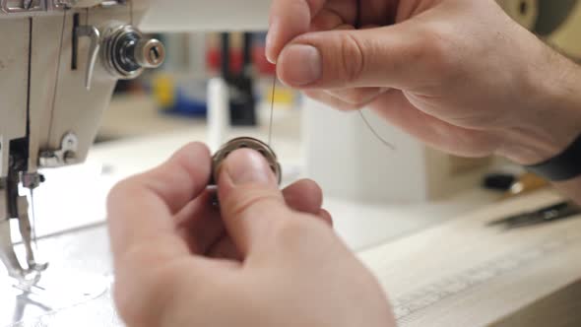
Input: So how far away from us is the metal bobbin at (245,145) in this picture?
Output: 0.389m
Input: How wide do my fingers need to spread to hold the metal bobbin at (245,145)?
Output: 0.021m
